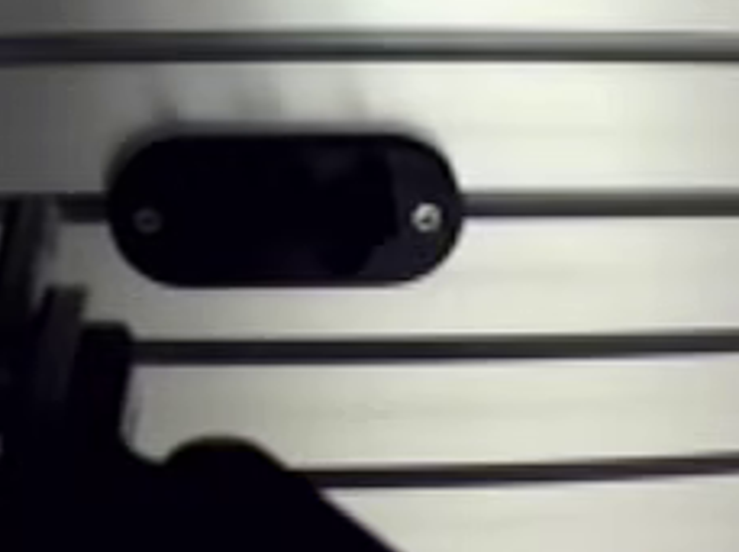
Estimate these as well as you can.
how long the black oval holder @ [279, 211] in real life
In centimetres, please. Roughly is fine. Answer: ~10 cm
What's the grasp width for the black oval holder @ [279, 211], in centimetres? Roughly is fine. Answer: ~4 cm
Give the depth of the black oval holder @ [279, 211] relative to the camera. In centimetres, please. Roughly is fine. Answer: ~35 cm
